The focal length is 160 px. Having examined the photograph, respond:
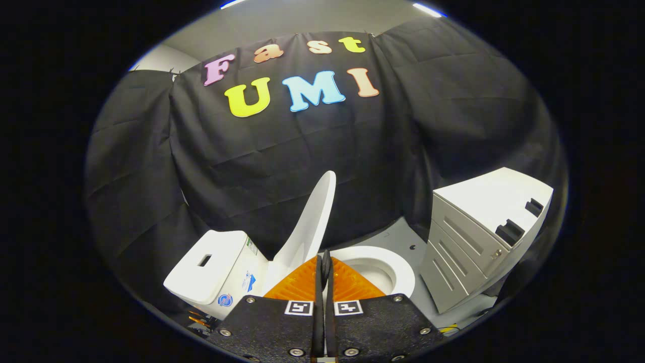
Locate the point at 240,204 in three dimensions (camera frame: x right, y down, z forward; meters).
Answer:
(-0.610, 0.129, 1.034)

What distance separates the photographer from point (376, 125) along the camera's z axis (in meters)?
1.07

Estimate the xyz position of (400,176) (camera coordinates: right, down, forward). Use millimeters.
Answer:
(587, -112, 1245)

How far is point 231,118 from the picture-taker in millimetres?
883

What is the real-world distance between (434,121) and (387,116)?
0.37 metres

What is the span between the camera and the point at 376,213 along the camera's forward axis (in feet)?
4.18

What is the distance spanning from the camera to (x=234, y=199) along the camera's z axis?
1015mm

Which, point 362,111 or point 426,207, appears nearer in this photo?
point 362,111

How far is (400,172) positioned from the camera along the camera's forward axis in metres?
1.23

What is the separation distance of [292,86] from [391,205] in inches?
51.16

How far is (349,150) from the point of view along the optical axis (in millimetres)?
1081

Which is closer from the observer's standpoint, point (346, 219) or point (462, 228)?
point (462, 228)

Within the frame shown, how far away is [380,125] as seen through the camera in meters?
1.08

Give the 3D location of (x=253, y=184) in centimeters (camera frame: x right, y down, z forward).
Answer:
(-49.7, -2.7, 102.6)

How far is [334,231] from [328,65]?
1.46 metres

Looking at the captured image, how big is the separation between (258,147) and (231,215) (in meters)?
0.58

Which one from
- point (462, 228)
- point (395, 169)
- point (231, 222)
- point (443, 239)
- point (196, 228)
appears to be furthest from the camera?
point (395, 169)

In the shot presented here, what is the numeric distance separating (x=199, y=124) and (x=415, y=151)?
1.60 meters

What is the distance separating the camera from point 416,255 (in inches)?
37.24

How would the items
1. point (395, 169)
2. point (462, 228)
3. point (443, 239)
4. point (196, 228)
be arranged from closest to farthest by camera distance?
point (462, 228) → point (443, 239) → point (196, 228) → point (395, 169)

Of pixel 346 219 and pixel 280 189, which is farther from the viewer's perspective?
pixel 346 219

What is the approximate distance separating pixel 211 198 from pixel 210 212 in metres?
0.12

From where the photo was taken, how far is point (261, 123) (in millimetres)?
940
